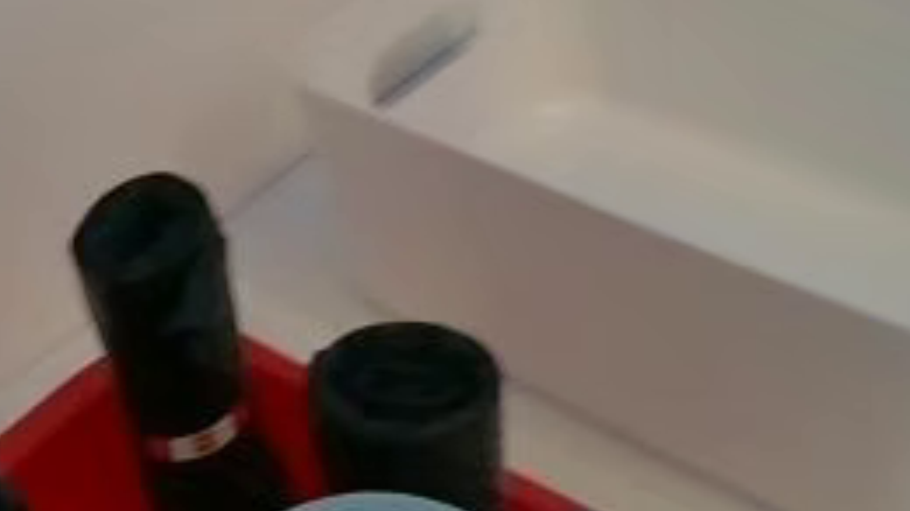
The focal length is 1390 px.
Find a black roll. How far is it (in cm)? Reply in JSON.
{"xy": [404, 397], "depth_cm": 33.3}
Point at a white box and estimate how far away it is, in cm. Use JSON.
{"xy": [785, 208], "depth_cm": 61.6}
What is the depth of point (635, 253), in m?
0.454
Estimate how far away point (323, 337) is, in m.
0.589
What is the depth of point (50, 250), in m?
0.583
